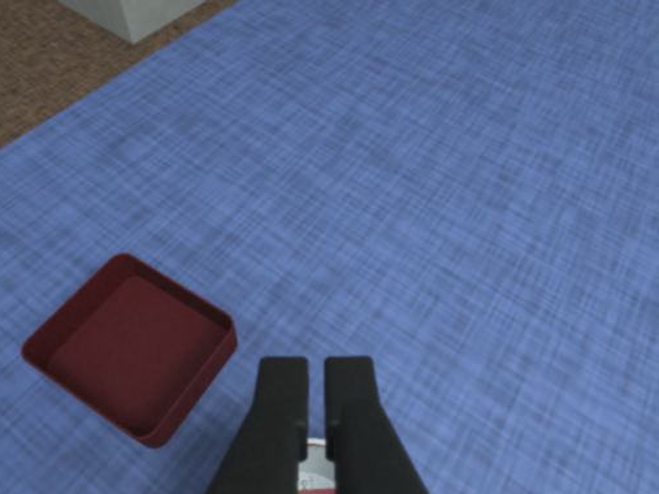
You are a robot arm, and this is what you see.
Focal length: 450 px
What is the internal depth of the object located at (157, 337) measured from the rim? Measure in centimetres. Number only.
3.2
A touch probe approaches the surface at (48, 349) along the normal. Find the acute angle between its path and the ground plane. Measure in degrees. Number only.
2
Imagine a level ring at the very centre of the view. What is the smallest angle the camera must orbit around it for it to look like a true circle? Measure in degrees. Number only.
33
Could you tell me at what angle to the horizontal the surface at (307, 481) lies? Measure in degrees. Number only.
0
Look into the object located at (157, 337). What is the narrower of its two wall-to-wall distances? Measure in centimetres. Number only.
8.8
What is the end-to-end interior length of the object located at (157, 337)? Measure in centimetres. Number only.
10.1
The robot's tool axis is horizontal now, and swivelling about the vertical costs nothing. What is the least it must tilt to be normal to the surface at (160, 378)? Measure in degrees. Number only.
90
